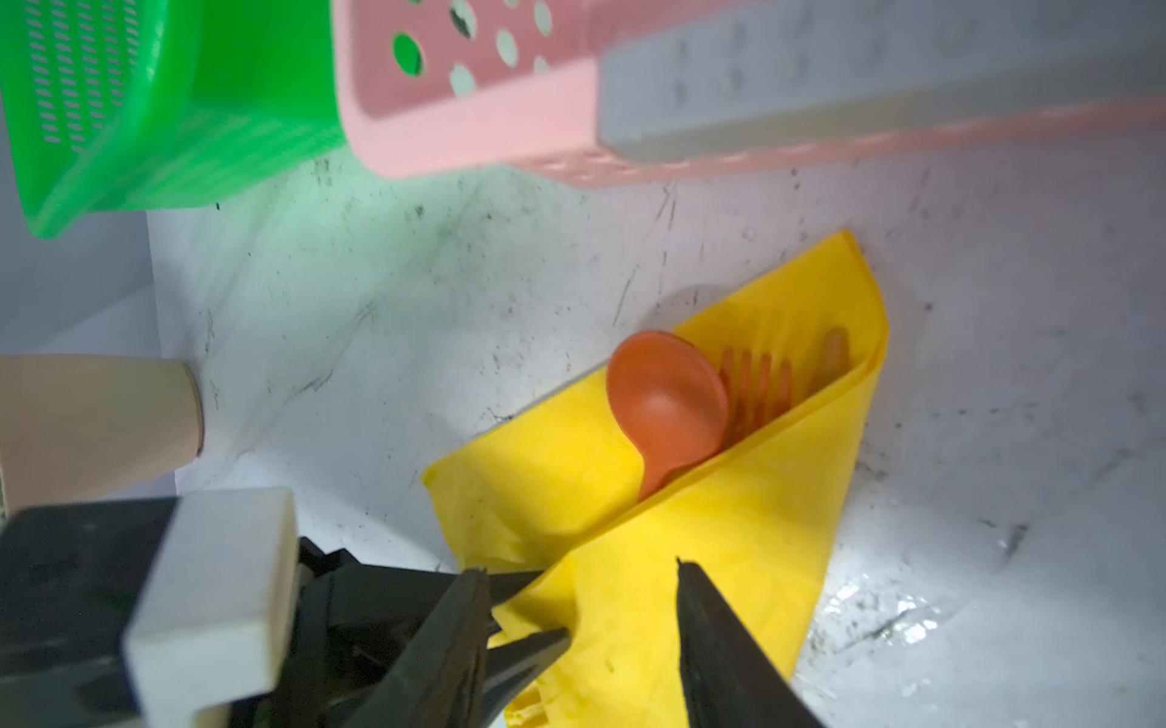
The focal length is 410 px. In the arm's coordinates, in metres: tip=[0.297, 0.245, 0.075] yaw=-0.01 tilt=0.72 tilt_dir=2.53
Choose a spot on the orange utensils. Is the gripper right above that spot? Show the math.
Orange utensils: at (668, 404)
Going straight down, the gripper lands at: (650, 512)
Gap right in the image ≈ 0.006 m
Gap up in the image ≈ 0.033 m
Image right, in the arm's axes = (cos(yaw), sin(yaw)) = (cos(-0.01), sin(-0.01)) = (1.000, -0.010)
Image up, in the arm's axes = (-sin(yaw), cos(yaw)) = (0.010, 1.000)
Move = gap right × image right + gap up × image up = 0.006 × (1.000, -0.010) + 0.033 × (0.010, 1.000) = (0.006, 0.033) m
Target = tip + move = (0.297, 0.245) + (0.006, 0.033) = (0.303, 0.278) m
Distance to move = √(0.006² + 0.033²) = 0.034 m
Lined up (within 0.02 m)? 0.034 ≥ 0.02, so no
